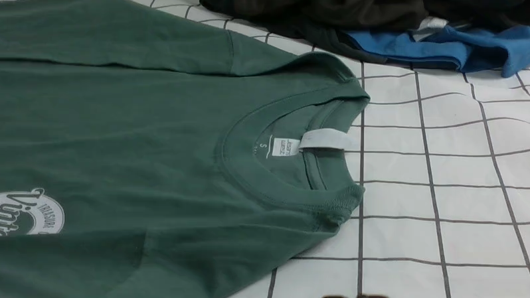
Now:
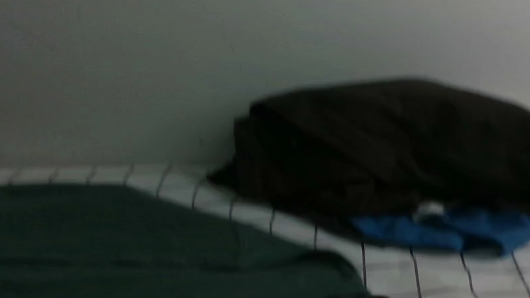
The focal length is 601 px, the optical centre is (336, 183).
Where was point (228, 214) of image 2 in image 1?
[222, 26]
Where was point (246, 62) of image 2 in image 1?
out of view
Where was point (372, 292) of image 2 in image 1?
[369, 89]
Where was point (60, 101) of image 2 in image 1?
out of view
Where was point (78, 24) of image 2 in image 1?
out of view
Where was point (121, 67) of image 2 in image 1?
out of view
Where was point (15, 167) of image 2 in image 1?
out of view
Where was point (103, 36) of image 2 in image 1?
out of view
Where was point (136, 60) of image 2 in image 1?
out of view
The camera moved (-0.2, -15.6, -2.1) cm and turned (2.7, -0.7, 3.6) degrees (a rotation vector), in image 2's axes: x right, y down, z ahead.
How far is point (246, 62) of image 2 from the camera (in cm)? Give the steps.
In image 1: out of view, so can't triangulate
Depth ≈ 69.8 cm
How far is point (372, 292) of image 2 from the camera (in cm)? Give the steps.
In image 1: (369, 89)
Lens distortion: small
With the camera's turn undone = (369, 89) rotated by (-2.7, 0.7, -3.6) degrees = (371, 116)
Shift in y = 116 − 292 = -176 px
Pixels from centre = 116 − 183 = -67 px
Depth = (focal length × move down − pixels from centre × move ahead) ÷ shift = (601 × (-15.6) − (-67) × (-2.1)) ÷ (-176) = (-9375.6 − 140.7) ÷ (-176) = -9516.3 ÷ (-176) = 54.1 cm
